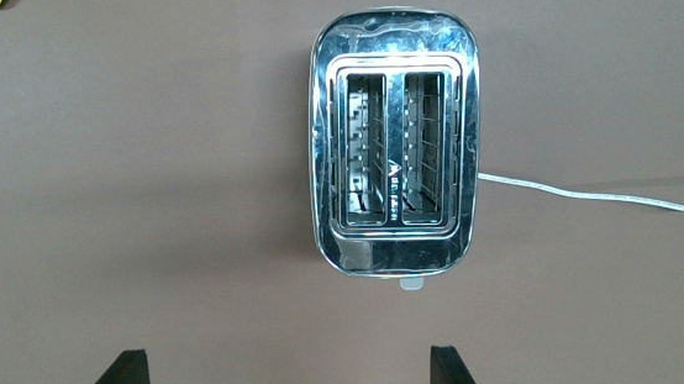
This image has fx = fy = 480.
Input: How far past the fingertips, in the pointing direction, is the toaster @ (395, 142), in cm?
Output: Along the tool axis, the toaster @ (395, 142) sits beyond the tool tip by 28.1 centimetres.
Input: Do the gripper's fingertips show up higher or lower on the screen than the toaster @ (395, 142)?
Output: In the photo, the gripper's fingertips appear lower than the toaster @ (395, 142).
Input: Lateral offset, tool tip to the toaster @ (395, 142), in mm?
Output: I need to move sideways to line up with the toaster @ (395, 142), and the move is 81 millimetres right.
